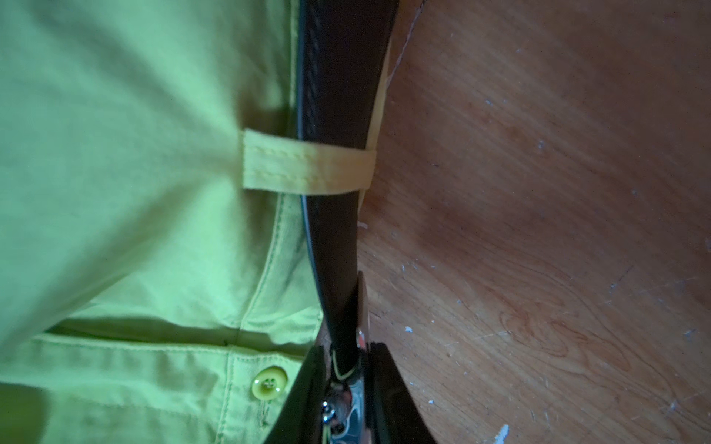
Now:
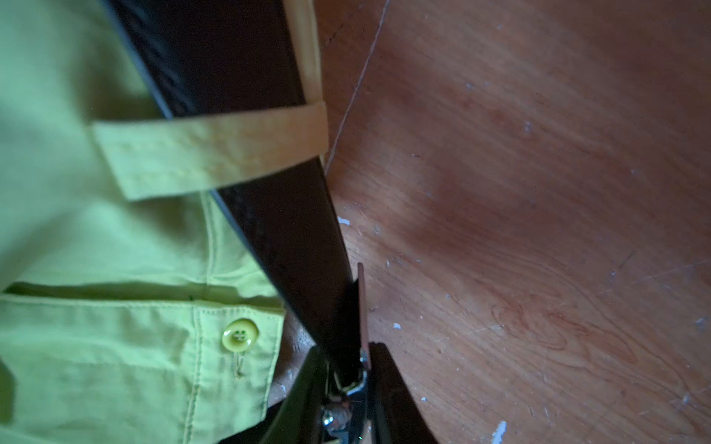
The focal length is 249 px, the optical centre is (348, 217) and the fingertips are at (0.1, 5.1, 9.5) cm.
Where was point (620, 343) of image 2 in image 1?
[616, 351]
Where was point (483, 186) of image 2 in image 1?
[497, 198]
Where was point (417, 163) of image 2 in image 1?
[436, 172]
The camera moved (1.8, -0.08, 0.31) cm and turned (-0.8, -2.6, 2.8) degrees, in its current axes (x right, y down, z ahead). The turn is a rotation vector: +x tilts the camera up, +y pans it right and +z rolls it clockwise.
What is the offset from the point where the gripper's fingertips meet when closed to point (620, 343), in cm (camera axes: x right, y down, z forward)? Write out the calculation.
Same point in image 1: (616, 351)
Lens distortion: small
Corrected for the turn = (616, 351) rotated by (0.8, 2.6, -2.8) degrees = (646, 339)
Shift in x = 646 - 620 = 26 px
Pixels from centre = 646 - 348 = 298 px
Depth = (focal length × move right - pixels from centre × move ahead) / shift = (249 × 1.8 - 298 × 0.31) / 26 = (448.2 - 92.38) / 26 = 355.82 / 26 = 13.7 cm
Right of the camera ≈ 15.0 cm
Down from the camera ≈ 6.5 cm
Offset = (right, down, depth) - fingertips = (15.0, 6.5, 13.7) - (0.1, 5.1, 9.5) = (14.9, 1.4, 4.2) cm
Between the fingers? no
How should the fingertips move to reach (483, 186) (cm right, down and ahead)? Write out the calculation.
Same point in image 1: (497, 198)
Lens distortion: small
Corrected for the turn = (497, 198) rotated by (0.8, 2.6, -2.8) degrees = (512, 186)
Shift in x = 512 - 483 = 29 px
Pixels from centre = 512 - 348 = 164 px
Depth = (focal length × move right - pixels from centre × move ahead) / shift = (249 × 1.8 - 164 × 0.31) / 29 = (448.2 - 50.84) / 29 = 397.36 / 29 = 13.7 cm
Right of the camera = (x - centre x) × depth / focal length = (483 - 348) × 13.7 / 249 = 7.4 cm
Down from the camera = (y - centre y) × depth / focal length = (186 - 217) × 13.7 / 249 = -1.7 cm
Offset = (right, down, depth) - fingertips = (7.4, -1.7, 13.7) - (0.1, 5.1, 9.5) = (7.3, -6.8, 4.2) cm
Between the fingers? no
